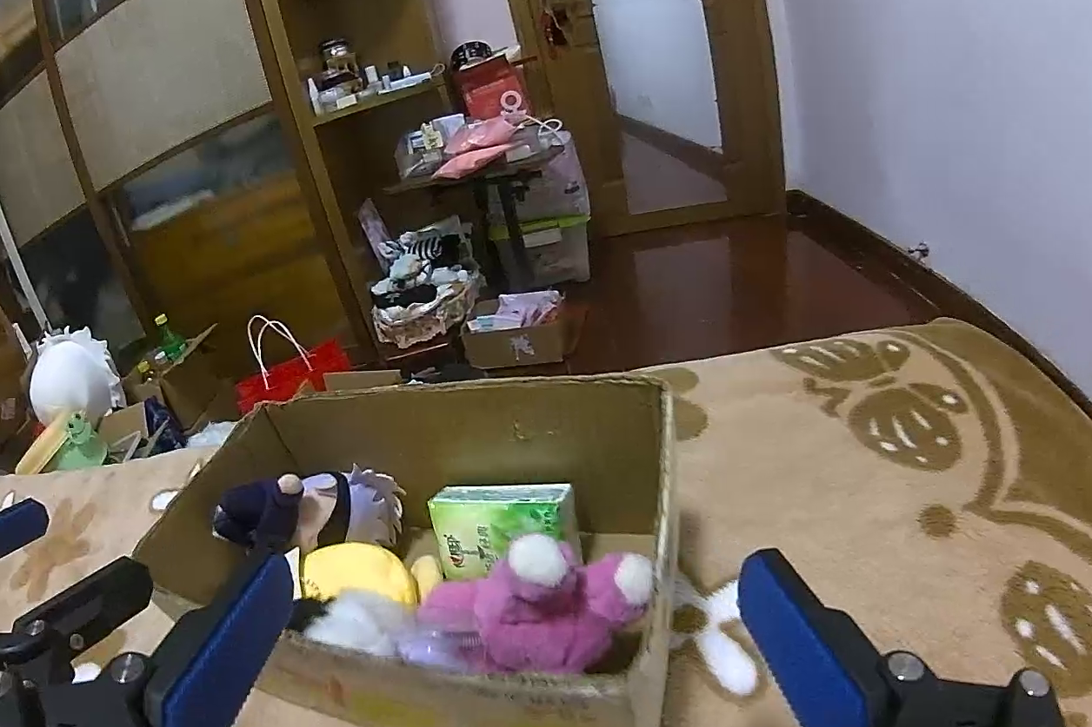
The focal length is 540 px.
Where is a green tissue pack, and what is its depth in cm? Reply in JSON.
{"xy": [502, 518], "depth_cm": 25.6}
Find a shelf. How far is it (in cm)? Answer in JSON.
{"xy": [381, 98], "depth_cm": 109.6}
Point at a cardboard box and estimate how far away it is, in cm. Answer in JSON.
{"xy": [484, 710], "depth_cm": 15.3}
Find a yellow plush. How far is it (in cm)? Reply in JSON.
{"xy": [354, 575], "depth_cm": 25.3}
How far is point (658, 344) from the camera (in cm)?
130.5
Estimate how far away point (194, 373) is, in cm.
111.1
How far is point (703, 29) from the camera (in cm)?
146.8
